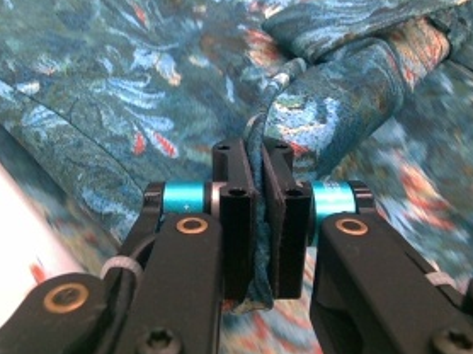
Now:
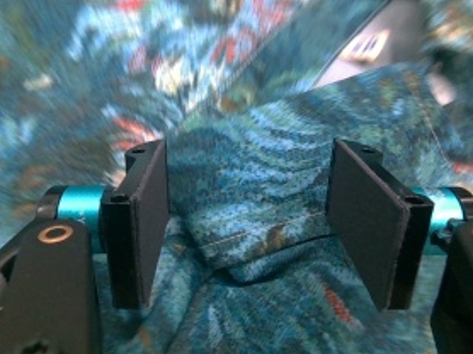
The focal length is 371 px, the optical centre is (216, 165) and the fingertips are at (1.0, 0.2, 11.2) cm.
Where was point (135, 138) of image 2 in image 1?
[258, 38]
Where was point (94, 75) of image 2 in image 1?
[229, 11]
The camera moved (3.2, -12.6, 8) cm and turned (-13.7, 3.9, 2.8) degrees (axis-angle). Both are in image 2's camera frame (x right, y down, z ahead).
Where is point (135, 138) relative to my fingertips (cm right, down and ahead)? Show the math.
Match in image 1: (258, 38)
Lens distortion: small
With the camera's turn undone = (258, 38) rotated by (13.7, -3.9, -2.8) degrees = (227, -73)
Parallax in y = -73 − 138 = -211 px
Pixels from centre = -73 − 165 = -238 px
Depth = (focal length × move down − pixels from centre × move ahead) ÷ parallax = (371 × (-12.6) − (-238) × 8) ÷ (-211) = (-4674.6 − (-1904)) ÷ (-211) = -2770.6 ÷ (-211) = 13.1 cm
Right of the camera = (x − centre x) × depth ÷ focal length = (135 − 216) × 13.1 ÷ 371 = -2.9 cm
Down from the camera = (y − centre y) × depth ÷ focal length = (138 − 165) × 13.1 ÷ 371 = -1.0 cm
Offset = (right, down, depth) − fingertips = (-2.9, -1.0, 13.1) − (1.0, 0.2, 11.2) = (-3.9, -1.2, 1.9) cm
Would the fingertips close on that exact spot? no
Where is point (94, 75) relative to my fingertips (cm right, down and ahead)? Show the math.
Match in image 1: (229, 11)
Lens distortion: small
With the camera's turn undone = (229, 11) rotated by (13.7, -3.9, -2.8) degrees = (193, -107)
Parallax in y = -107 − 75 = -182 px
Pixels from centre = -107 − 165 = -272 px
Depth = (focal length × move down − pixels from centre × move ahead) ÷ parallax = (371 × (-12.6) − (-272) × 8) ÷ (-182) = (-4674.6 − (-2176)) ÷ (-182) = -2498.6 ÷ (-182) = 13.7 cm
Right of the camera = (x − centre x) × depth ÷ focal length = (94 − 216) × 13.7 ÷ 371 = -4.5 cm
Down from the camera = (y − centre y) × depth ÷ focal length = (75 − 165) × 13.7 ÷ 371 = -3.3 cm
Offset = (right, down, depth) − fingertips = (-4.5, -3.3, 13.7) − (1.0, 0.2, 11.2) = (-5.5, -3.5, 2.5) cm
Would the fingertips close on that exact spot? no
